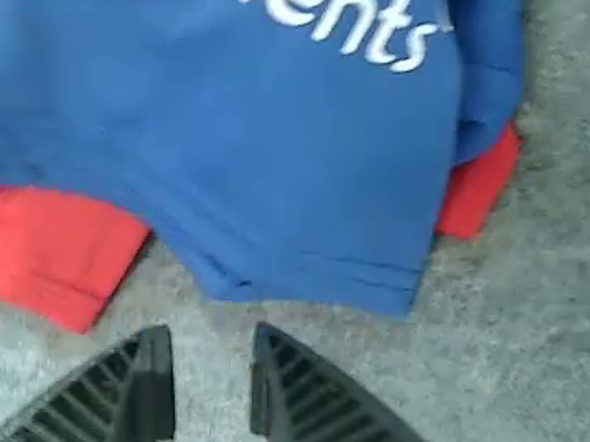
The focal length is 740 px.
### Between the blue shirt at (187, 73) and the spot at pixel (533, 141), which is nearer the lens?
The blue shirt at (187, 73) sits closer.

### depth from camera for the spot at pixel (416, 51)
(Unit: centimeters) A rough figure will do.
The spot at pixel (416, 51) sits about 19 centimeters away.

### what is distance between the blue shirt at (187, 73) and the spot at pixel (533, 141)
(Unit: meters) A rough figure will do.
Roughly 0.13 meters in a straight line.

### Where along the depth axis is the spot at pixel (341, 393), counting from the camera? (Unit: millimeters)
Looks like 113 millimeters.

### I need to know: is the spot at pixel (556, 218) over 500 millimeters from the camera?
No

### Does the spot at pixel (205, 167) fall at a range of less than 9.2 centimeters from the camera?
No

